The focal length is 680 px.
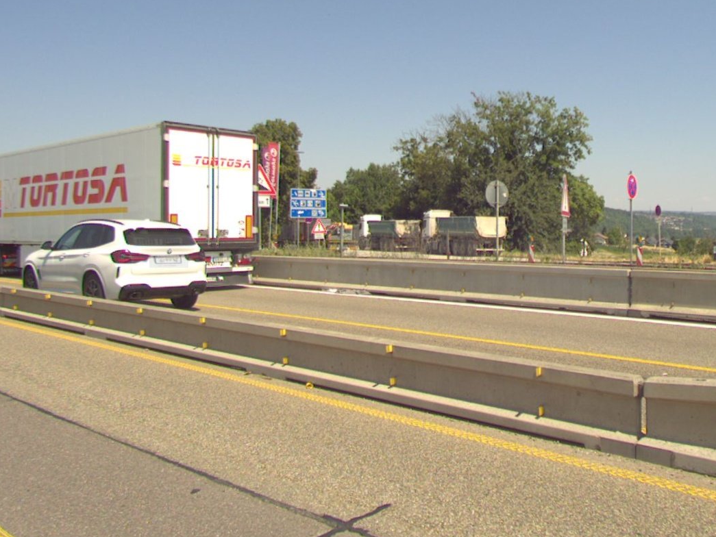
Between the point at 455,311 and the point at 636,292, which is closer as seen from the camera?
the point at 636,292

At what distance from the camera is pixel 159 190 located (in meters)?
16.9

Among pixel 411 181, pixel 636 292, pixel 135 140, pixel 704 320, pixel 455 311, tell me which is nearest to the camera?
pixel 704 320

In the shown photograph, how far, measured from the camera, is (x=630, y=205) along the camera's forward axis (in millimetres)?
15943

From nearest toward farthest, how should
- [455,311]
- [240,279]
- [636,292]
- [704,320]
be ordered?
[704,320] < [636,292] < [240,279] < [455,311]

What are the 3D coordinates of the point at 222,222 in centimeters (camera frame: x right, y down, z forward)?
(-319, -111, 1704)

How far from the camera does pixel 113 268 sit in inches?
478

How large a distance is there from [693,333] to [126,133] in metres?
14.2

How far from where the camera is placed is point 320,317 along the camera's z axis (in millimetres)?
13223

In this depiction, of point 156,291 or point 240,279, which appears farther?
point 240,279

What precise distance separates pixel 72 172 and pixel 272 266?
6522 millimetres

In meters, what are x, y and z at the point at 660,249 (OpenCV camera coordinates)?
(5.51, -0.31, 11.87)

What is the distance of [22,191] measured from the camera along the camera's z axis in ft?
76.2

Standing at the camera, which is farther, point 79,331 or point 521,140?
point 521,140

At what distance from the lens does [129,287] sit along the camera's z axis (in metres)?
11.9

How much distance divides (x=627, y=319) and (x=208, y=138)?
34.2 ft

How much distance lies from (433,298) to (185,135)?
6865 millimetres

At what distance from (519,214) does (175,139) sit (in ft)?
142

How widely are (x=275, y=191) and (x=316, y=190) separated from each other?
42.8m

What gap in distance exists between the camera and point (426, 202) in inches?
2609

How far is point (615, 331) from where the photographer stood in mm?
10302

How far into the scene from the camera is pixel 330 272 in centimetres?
1740

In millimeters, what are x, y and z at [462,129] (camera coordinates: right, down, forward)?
(9272, -11975, 59685)
